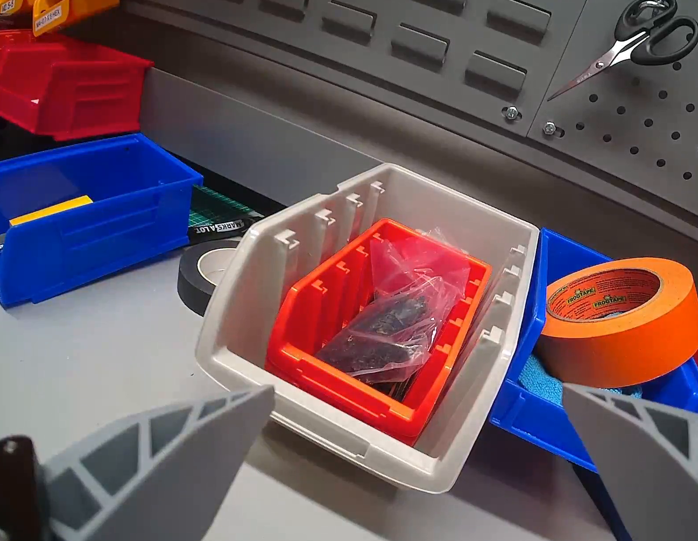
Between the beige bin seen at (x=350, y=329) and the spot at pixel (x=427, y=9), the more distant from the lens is the spot at pixel (x=427, y=9).
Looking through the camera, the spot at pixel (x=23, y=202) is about 38.4 cm away.
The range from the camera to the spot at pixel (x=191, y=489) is 8.2 cm.
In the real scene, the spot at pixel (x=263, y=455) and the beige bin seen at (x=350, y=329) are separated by 10.1 cm, point to point.
